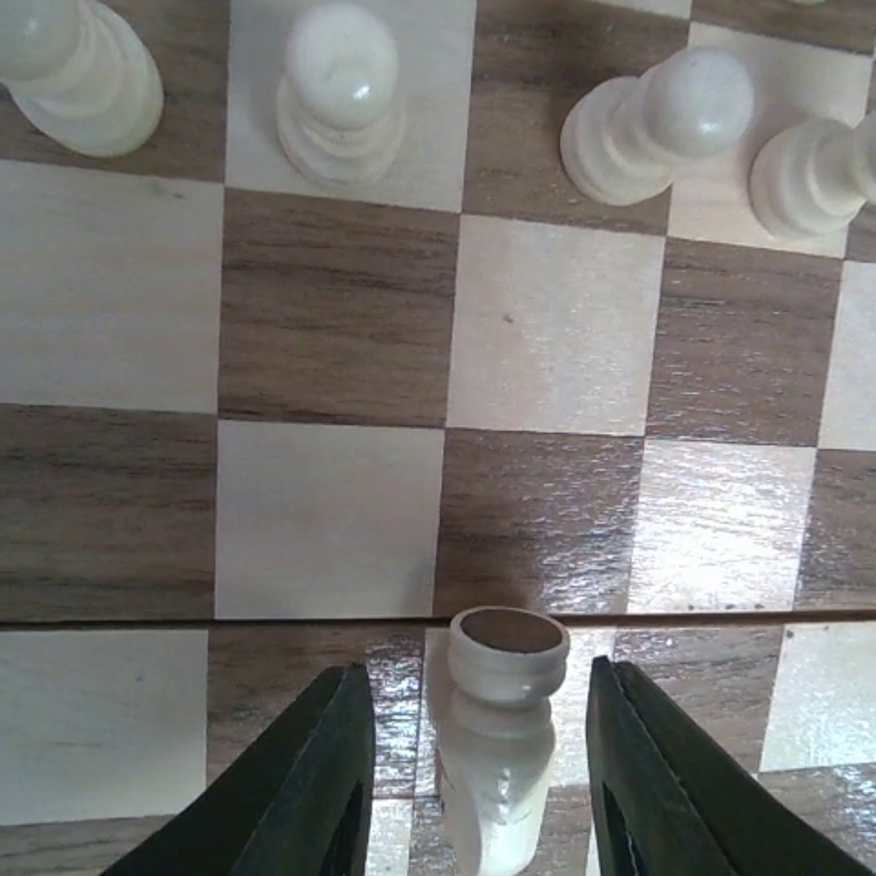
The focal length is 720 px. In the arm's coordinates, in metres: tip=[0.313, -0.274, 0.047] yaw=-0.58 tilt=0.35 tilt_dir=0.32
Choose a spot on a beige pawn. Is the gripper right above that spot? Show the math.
Beige pawn: at (818, 172)
Spot straight below the gripper: (482, 704)
Gap right in the picture ≈ 0.048 m
Gap up in the picture ≈ 0.071 m
Picture right, in the arm's axes = (cos(yaw), sin(yaw)) = (cos(-0.58), sin(-0.58)) = (0.836, -0.548)
Picture up, in the arm's axes = (-sin(yaw), cos(yaw)) = (0.548, 0.836)
Move = gap right · picture right + gap up · picture up = 0.048 · (0.836, -0.548) + 0.071 · (0.548, 0.836) = (0.079, 0.033) m
Target = tip + move = (0.313, -0.274) + (0.079, 0.033) = (0.392, -0.241) m
Length of the move = √(0.079² + 0.033²) = 0.086 m
Lined up (within 0.02 m)? 0.086 ≥ 0.02, so no
